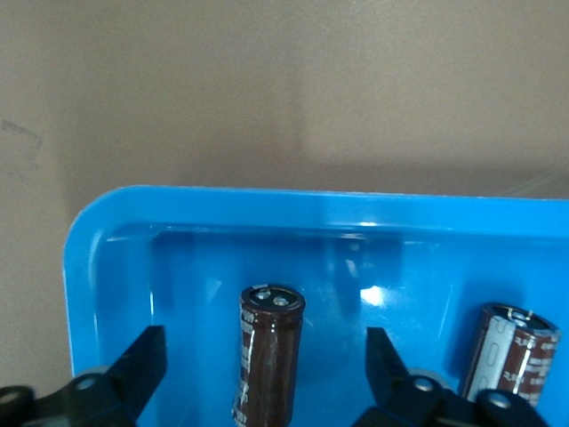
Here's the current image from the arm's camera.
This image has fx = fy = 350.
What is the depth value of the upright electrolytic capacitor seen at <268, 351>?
roughly 0.142m

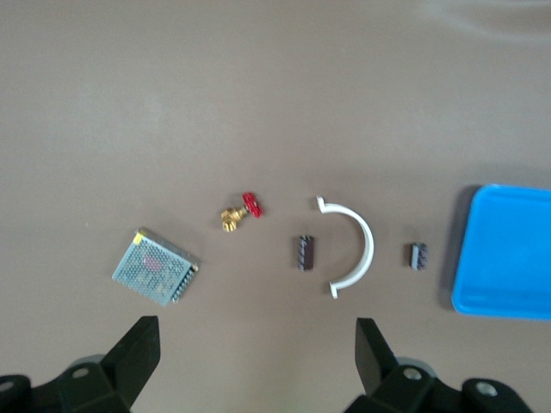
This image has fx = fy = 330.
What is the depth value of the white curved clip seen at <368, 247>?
roughly 0.639m

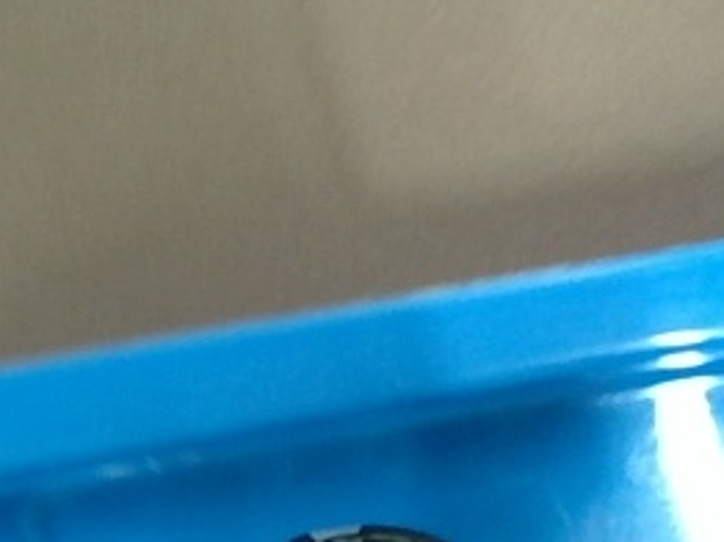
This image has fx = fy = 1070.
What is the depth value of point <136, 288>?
roughly 0.179m

